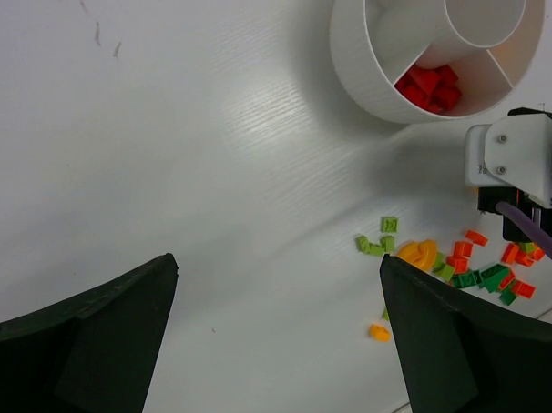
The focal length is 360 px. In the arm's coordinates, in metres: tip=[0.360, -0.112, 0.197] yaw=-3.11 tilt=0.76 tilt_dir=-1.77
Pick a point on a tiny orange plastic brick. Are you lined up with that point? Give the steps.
Tiny orange plastic brick: pixel (377, 331)
Where the gripper would land if lowered vertically: (241, 213)
Gap right in the image ~ 0.142 m
Gap up in the image ~ -0.132 m
Image right, in the arm's axes = (cos(yaw), sin(yaw)) = (cos(-3.11), sin(-3.11)) = (-1.000, -0.032)
Image up, in the arm's axes = (-sin(yaw), cos(yaw)) = (0.032, -1.000)
Move = gap right * image right + gap up * image up = 0.142 * (-1.000, -0.032) + (-0.132) * (0.032, -1.000) = (-0.146, 0.127) m
Target = tip + move = (0.360, -0.112) + (-0.146, 0.127) = (0.214, 0.015) m
Distance to move = sqrt((-0.146)**2 + 0.127**2) = 0.194 m
Lined up (within 0.02 m)? 0.194 >= 0.02, so no
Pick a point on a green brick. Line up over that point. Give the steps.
Green brick: pixel (390, 223)
Where the gripper would land if lowered vertically: (241, 213)
Gap right in the image ~ 0.153 m
Gap up in the image ~ -0.015 m
Image right, in the arm's axes = (cos(yaw), sin(yaw)) = (cos(-3.11), sin(-3.11)) = (-1.000, -0.032)
Image up, in the arm's axes = (-sin(yaw), cos(yaw)) = (0.032, -1.000)
Move = gap right * image right + gap up * image up = 0.153 * (-1.000, -0.032) + (-0.015) * (0.032, -1.000) = (-0.153, 0.010) m
Target = tip + move = (0.360, -0.112) + (-0.153, 0.010) = (0.207, -0.102) m
Distance to move = sqrt((-0.153)**2 + 0.010**2) = 0.153 m
Lined up to begin with (within 0.02 m)? 0.153 >= 0.02, so no
